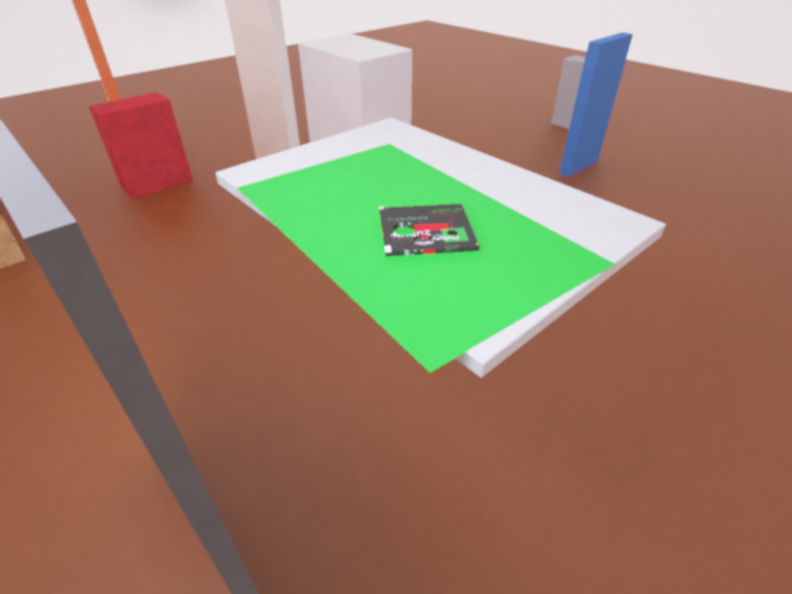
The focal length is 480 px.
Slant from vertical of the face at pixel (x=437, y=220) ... 90°
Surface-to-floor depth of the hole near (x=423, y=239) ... 0.7 cm
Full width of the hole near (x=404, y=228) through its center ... 4.3 cm
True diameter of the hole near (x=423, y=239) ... 3.5 cm
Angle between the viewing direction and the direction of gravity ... 50°
